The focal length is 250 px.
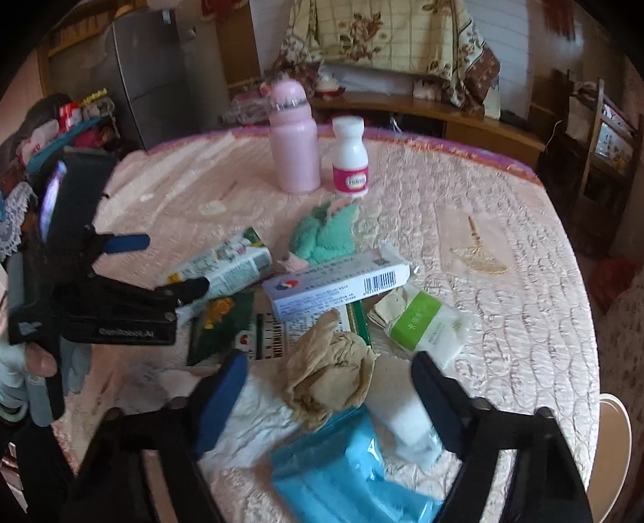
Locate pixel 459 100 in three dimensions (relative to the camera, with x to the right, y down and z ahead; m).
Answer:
(0.734, -0.899, 1.004)

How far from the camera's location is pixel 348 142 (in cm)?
29.5

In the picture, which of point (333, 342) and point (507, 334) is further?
point (507, 334)

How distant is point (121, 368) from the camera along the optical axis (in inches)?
7.41

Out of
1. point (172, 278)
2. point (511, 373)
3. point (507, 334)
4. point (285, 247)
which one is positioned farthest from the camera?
point (285, 247)

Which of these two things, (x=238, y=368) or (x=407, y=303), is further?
(x=407, y=303)

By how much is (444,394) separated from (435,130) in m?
1.412

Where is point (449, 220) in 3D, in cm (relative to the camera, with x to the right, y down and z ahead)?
(16.7, -5.6, 29.7)

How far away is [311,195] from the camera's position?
1.186 feet

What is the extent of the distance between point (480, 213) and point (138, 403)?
471mm

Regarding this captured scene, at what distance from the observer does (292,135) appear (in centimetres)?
30.1

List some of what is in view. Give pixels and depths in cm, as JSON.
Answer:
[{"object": "white wrapped block", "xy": [404, 420], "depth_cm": 10.5}, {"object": "crumpled beige paper wad", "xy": [327, 375], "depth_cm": 10.9}, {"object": "light blue plastic pack", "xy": [347, 482], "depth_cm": 9.7}, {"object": "green-and-white tissue packet", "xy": [429, 326], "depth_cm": 17.6}, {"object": "bunched teal-green towel", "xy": [327, 237], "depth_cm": 22.1}, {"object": "barcode", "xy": [380, 283], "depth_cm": 19.2}]

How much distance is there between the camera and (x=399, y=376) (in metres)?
0.125

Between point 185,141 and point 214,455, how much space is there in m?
1.011

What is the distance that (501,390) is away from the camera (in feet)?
0.478

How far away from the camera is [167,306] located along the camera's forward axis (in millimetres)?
137

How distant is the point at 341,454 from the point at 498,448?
0.313 ft

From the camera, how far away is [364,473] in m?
0.101
